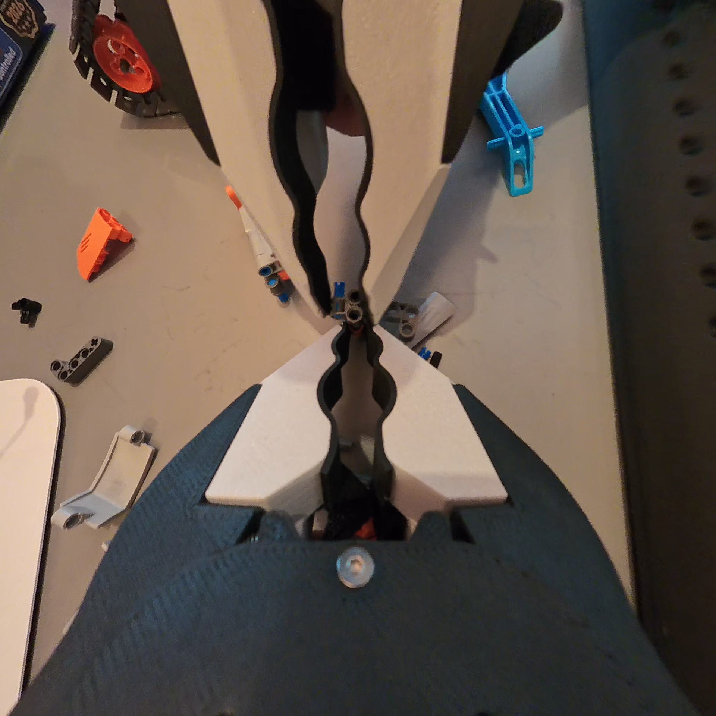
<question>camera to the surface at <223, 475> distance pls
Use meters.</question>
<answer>0.068 m</answer>
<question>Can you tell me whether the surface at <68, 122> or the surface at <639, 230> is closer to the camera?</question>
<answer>the surface at <639, 230></answer>
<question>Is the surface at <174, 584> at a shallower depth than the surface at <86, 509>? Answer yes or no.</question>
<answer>yes</answer>
